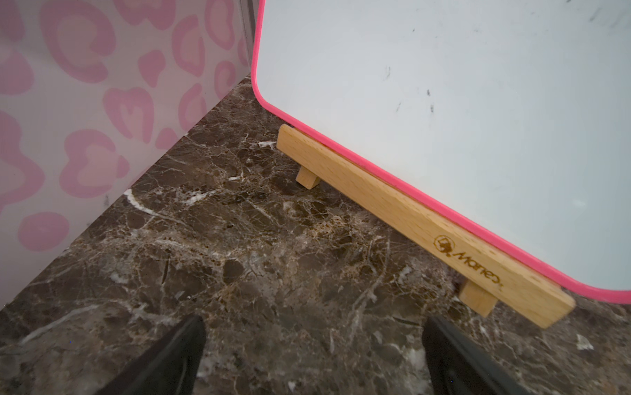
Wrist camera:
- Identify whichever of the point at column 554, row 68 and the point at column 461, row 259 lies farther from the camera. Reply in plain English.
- The point at column 461, row 259 is deeper.
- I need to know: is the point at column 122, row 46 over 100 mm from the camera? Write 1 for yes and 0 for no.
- 1
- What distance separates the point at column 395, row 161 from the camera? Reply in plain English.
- The depth is 137 mm.
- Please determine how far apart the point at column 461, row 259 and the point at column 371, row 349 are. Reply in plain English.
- ~75 mm
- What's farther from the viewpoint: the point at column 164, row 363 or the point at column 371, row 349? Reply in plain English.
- The farther one is the point at column 371, row 349.
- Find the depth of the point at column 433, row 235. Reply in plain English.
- Maybe 133 mm.
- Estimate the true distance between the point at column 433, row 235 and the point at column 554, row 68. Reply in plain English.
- Just about 83 mm.
